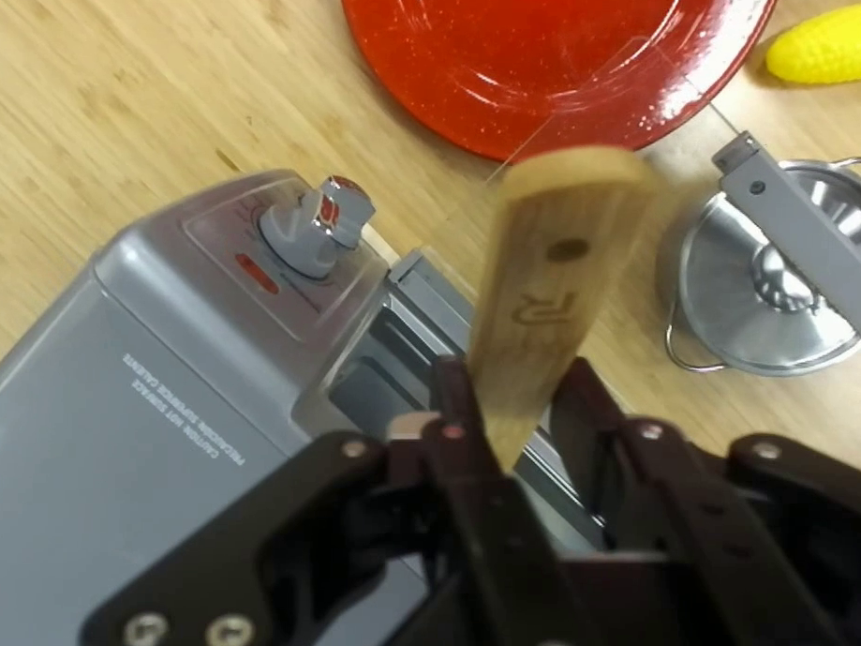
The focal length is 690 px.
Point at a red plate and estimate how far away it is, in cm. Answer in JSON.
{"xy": [606, 54], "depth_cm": 42.3}
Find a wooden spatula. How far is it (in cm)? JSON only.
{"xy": [577, 192], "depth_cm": 11.9}
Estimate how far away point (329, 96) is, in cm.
44.1
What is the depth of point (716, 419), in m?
0.466
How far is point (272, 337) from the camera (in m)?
0.230
